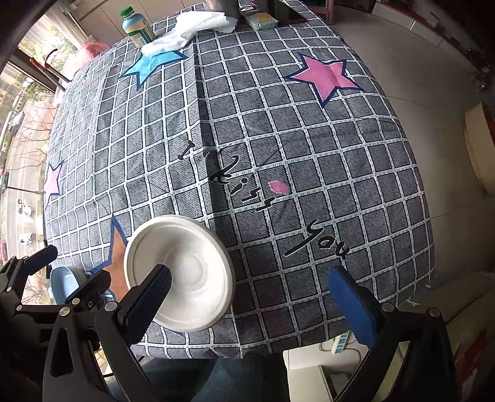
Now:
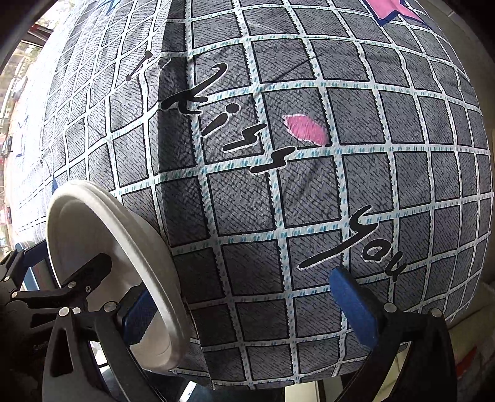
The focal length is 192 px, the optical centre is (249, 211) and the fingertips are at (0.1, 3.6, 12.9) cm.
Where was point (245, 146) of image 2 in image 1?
[252, 198]
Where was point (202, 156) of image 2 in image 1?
[231, 204]
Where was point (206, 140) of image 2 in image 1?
[233, 197]
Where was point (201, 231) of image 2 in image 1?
[234, 240]
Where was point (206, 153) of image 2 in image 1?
[233, 203]
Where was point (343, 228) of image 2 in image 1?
[304, 232]
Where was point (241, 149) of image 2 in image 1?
[250, 200]
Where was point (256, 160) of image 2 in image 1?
[257, 205]
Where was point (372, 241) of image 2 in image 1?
[322, 237]
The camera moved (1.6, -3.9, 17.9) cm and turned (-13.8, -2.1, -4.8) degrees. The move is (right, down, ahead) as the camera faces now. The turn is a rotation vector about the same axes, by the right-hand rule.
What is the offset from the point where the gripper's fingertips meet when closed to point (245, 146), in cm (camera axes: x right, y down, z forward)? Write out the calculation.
Same point in image 1: (252, 198)
Lens distortion: too large to triangulate
Depth by eye ≈ 12.7 cm
Right of the camera ≈ -0.3 cm
Down from the camera ≈ -4.5 cm
Offset = (right, down, depth) − fingertips = (-0.3, -4.5, 12.7) − (0.1, 3.6, 12.9) = (-0.4, -8.1, -0.2) cm
Would closing now pinch that exact spot? no
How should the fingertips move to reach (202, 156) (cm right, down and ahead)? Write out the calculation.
Same point in image 1: (231, 204)
Lens distortion: small
Without the rotation = (231, 204) rotated by (13.8, 2.1, 4.8) degrees = (240, 155)
Parallax in x = 240 − 202 = 38 px
Pixels from centre = 240 − 249 = -9 px
Depth = (focal length × move right − pixels from centre × move ahead) ÷ parallax = (192 × 1.6 − (-9) × 17.9) ÷ 38 = (307.2 − (-161.1)) ÷ 38 = 468.3 ÷ 38 = 12.3 cm
Right of the camera ≈ -3.2 cm
Down from the camera ≈ -3.7 cm
Offset = (right, down, depth) − fingertips = (-3.2, -3.7, 12.3) − (0.1, 3.6, 12.9) = (-3.3, -7.3, -0.6) cm
Would closing now pinch that exact spot? no
